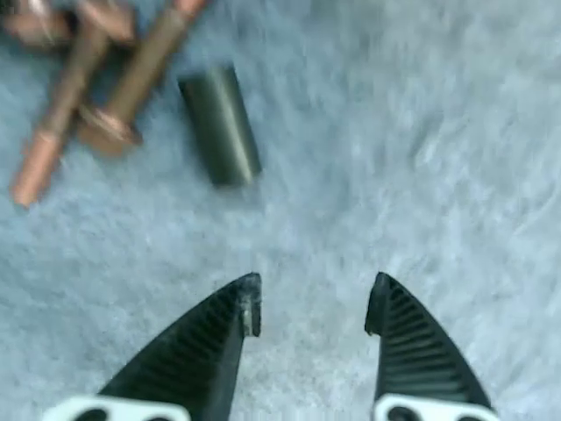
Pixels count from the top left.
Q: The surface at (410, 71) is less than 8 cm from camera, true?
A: no
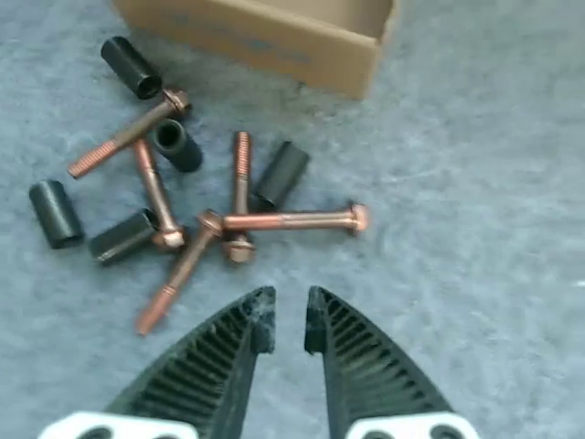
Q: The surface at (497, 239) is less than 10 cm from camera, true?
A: no
